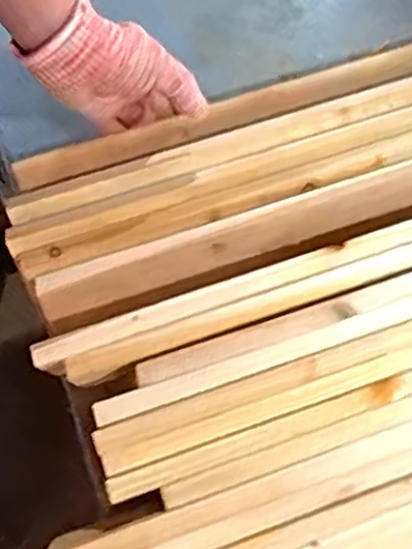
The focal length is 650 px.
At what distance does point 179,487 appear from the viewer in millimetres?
515

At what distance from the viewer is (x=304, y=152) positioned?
1.857 feet

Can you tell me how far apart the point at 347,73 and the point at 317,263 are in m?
0.204

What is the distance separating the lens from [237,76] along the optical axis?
2.059 ft

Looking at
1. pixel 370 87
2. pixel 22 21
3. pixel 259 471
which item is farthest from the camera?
pixel 370 87

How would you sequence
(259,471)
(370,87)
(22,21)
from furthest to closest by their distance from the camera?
1. (370,87)
2. (259,471)
3. (22,21)

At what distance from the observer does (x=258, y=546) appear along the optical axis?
51.3 cm

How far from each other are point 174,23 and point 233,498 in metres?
0.452

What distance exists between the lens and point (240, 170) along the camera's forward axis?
0.562m

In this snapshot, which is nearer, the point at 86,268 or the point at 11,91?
the point at 86,268

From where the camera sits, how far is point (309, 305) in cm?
54.2

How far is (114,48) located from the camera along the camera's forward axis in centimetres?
47.0

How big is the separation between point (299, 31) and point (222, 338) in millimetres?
334

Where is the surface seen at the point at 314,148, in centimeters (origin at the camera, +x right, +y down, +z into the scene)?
(9.6, -11.3, 56.8)

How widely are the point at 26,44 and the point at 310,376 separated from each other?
1.098ft

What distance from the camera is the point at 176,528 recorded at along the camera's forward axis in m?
0.515

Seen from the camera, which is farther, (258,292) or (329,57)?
(329,57)

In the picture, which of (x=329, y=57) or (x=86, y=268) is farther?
(x=329, y=57)

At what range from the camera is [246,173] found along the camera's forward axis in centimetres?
56.2

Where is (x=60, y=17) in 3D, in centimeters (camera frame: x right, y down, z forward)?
(-10.3, -18.3, 45.1)

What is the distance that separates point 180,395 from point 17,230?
7.60 inches

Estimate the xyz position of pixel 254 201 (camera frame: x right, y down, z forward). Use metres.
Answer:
(0.042, -0.065, 0.562)
